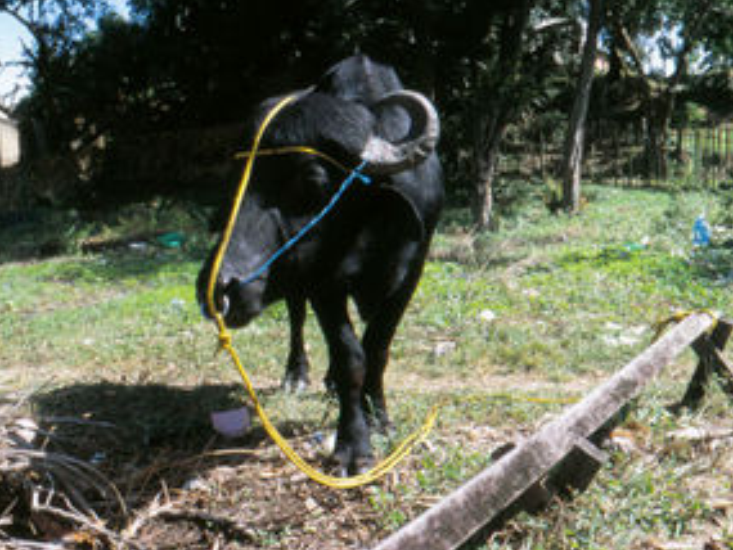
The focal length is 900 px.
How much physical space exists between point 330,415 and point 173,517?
1469 mm

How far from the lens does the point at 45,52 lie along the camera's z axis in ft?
73.1

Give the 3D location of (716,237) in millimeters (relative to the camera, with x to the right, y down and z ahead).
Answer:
(5204, -560, 13530)

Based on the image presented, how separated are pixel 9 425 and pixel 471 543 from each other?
234 cm

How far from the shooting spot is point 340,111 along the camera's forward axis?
4.24 metres

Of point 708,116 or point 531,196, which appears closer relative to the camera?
point 531,196

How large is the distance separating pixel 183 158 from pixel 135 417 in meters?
16.3

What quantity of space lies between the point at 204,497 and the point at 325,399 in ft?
5.21

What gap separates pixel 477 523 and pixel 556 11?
71.9 ft

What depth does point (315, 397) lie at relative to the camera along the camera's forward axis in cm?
578

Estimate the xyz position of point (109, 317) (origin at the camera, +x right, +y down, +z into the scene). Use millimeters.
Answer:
(-2718, 446, 9356)

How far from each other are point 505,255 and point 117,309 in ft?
17.9

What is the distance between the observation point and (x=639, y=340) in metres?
7.47

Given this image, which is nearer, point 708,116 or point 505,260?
point 505,260

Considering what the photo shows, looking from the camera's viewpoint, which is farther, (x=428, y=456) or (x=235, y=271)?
(x=428, y=456)

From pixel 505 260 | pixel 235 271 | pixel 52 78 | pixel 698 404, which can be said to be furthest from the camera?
pixel 52 78

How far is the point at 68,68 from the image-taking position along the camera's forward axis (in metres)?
21.9

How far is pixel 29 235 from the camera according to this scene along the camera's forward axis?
737 inches

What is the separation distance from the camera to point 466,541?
11.3ft

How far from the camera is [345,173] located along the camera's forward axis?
4.18 meters

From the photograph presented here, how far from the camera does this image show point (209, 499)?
4.16 meters

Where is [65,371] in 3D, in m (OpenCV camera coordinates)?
(-2.46, 0.78, 7.22)

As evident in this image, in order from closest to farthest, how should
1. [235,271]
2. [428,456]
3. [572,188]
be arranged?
1. [235,271]
2. [428,456]
3. [572,188]
